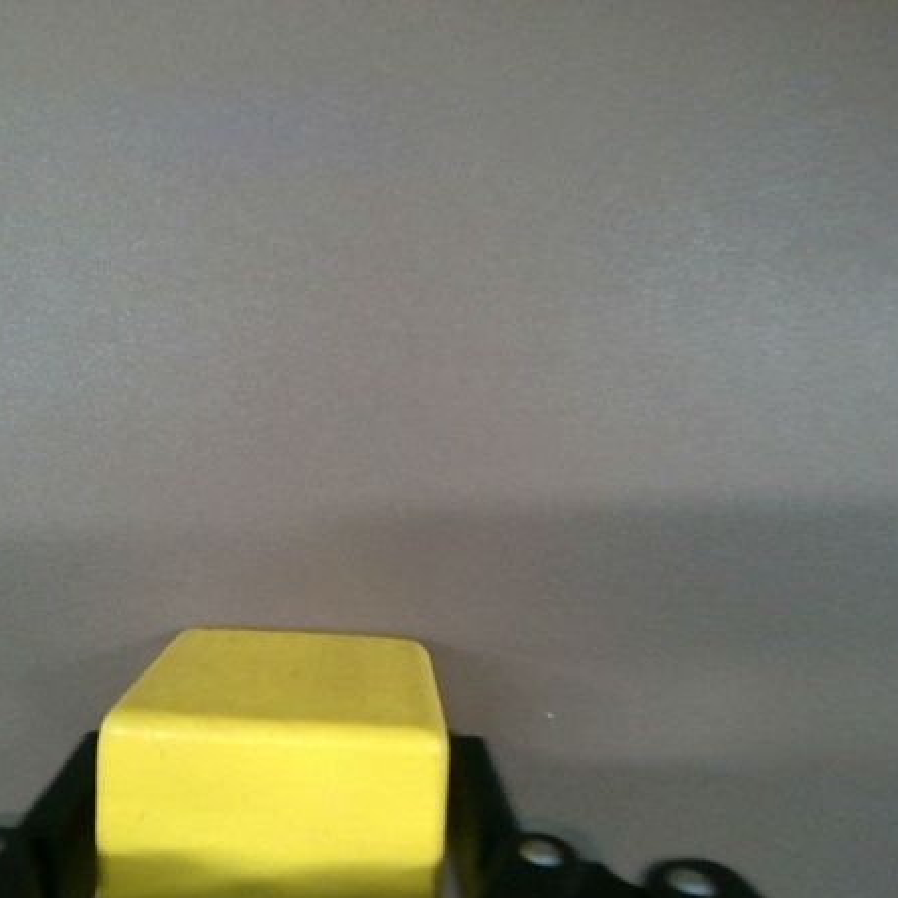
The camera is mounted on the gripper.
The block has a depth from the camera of 11.1 cm.
